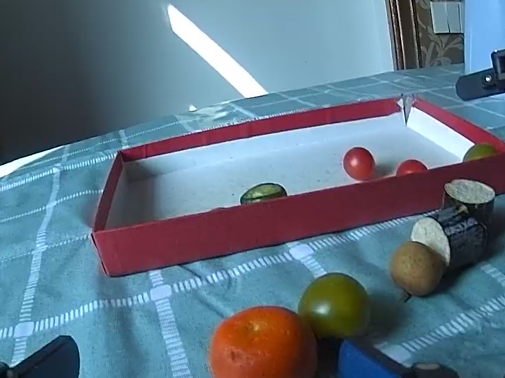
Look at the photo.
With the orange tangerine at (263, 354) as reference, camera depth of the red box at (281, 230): farther.
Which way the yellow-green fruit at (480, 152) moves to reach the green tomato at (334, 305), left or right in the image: left.
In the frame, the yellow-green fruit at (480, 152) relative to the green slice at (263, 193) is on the right.
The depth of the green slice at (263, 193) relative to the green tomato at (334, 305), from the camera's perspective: farther.
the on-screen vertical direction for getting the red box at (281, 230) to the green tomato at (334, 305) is down
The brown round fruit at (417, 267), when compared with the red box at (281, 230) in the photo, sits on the right.
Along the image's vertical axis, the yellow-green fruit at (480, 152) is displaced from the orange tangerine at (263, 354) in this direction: up.
